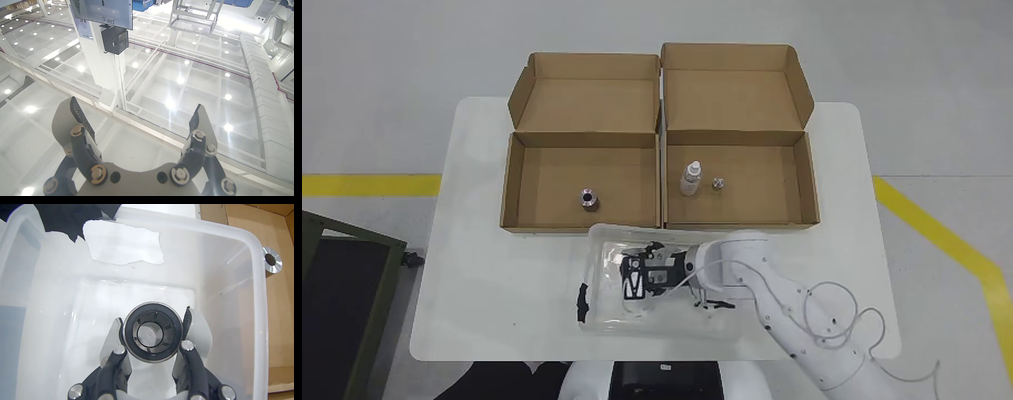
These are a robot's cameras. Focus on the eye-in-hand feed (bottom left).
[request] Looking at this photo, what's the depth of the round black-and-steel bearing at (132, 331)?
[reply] Seen from the camera, the round black-and-steel bearing at (132, 331) lies at a depth of 105 millimetres.
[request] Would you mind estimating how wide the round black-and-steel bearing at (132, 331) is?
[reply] The round black-and-steel bearing at (132, 331) is approximately 49 millimetres in width.
